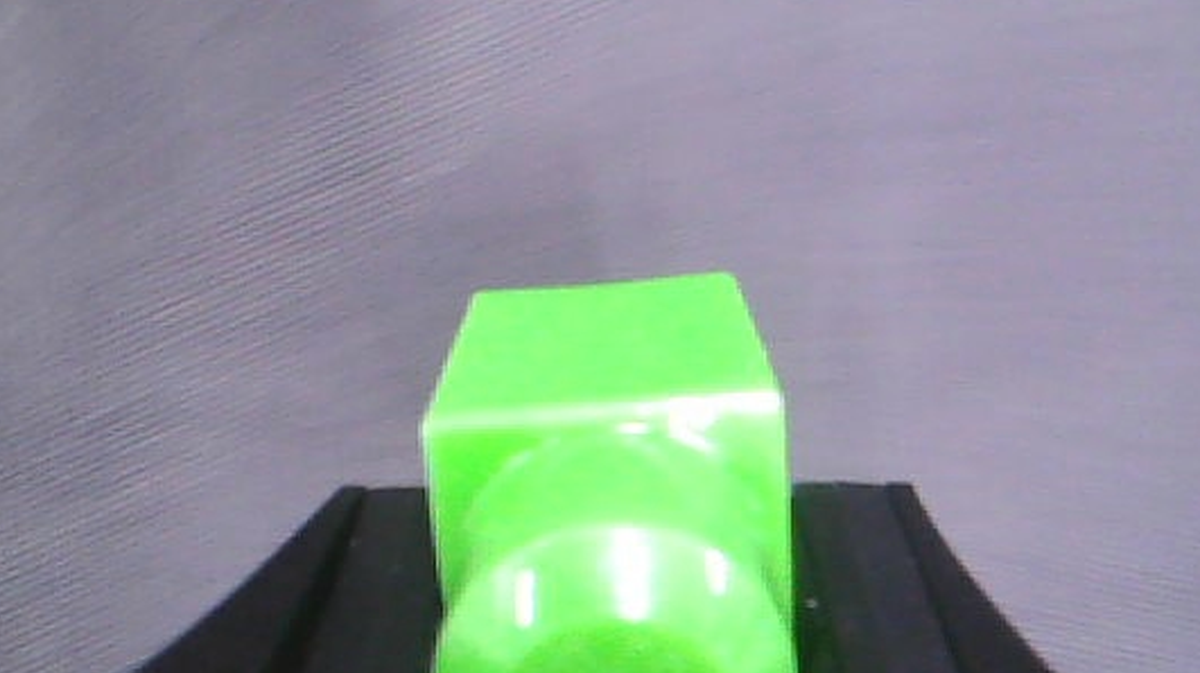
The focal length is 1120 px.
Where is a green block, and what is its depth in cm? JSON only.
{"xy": [604, 423], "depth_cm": 9.4}
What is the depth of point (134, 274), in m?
0.184
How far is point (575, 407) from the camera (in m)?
0.094
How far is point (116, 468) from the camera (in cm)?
18.4
